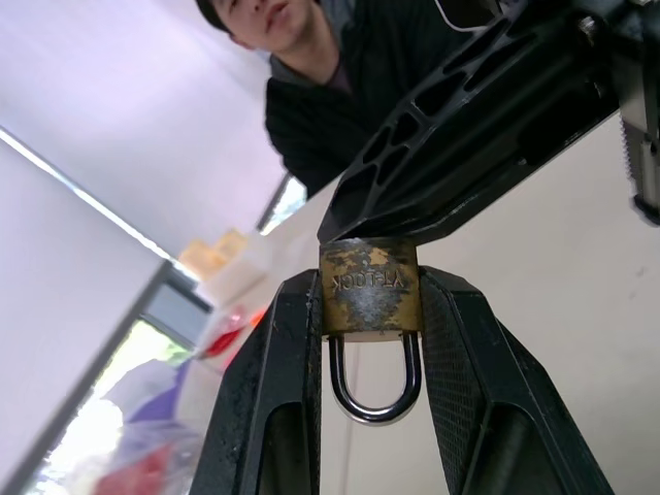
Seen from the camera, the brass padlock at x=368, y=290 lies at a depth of 9.2 centimetres.
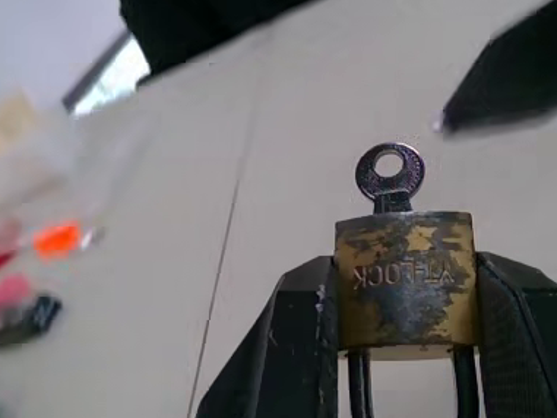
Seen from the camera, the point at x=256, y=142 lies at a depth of 43.0 centimetres.
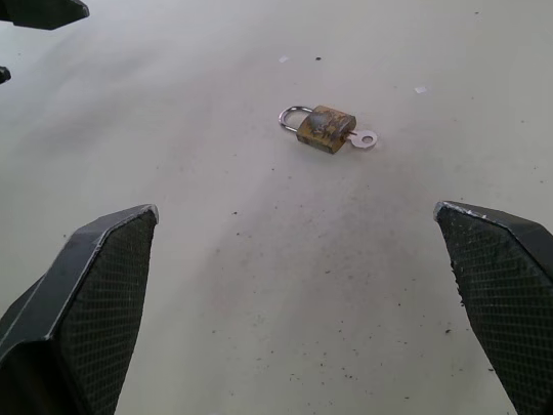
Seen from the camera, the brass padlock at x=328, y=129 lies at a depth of 20.0 centimetres.
